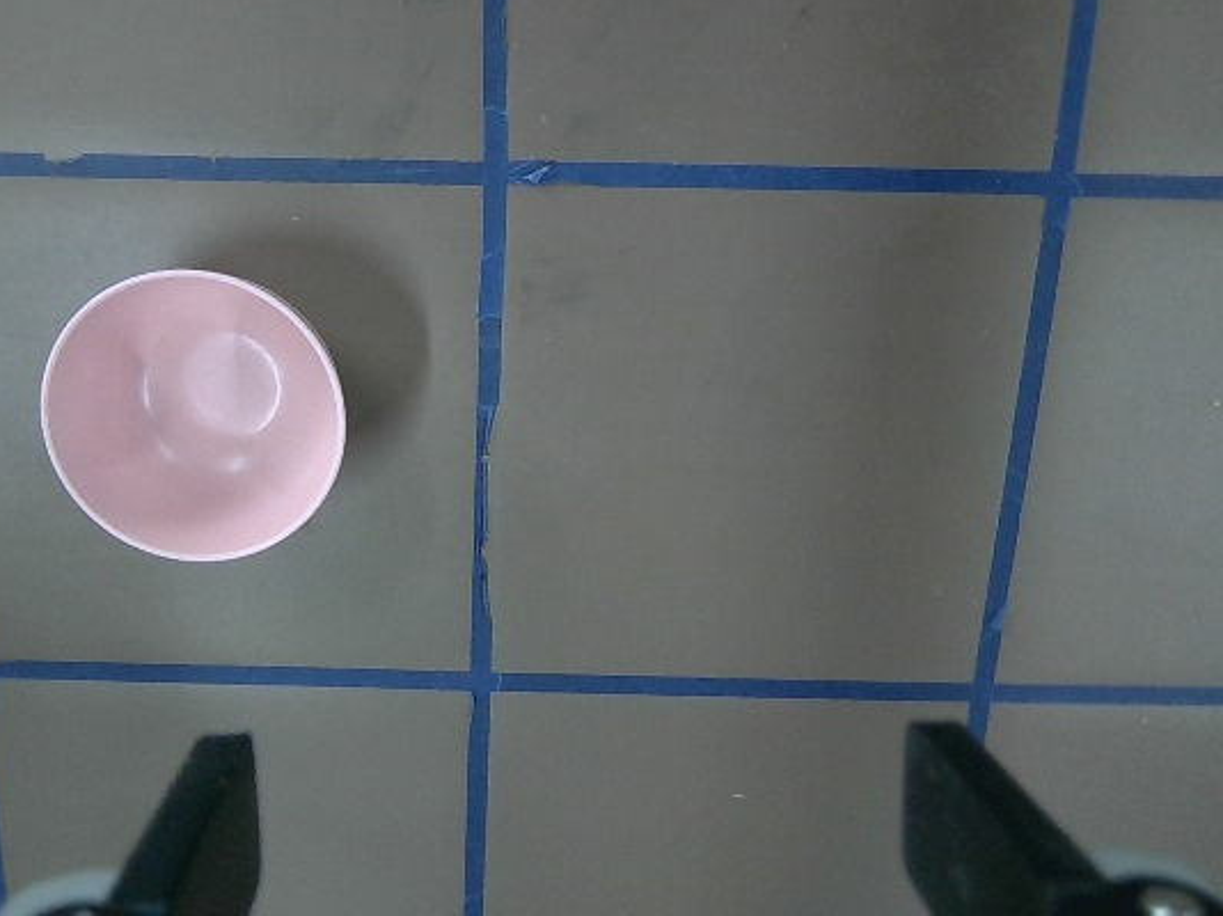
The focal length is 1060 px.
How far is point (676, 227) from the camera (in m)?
0.446
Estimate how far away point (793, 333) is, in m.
0.456
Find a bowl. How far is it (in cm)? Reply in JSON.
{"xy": [193, 395], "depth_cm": 46.3}
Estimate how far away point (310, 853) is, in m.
0.525
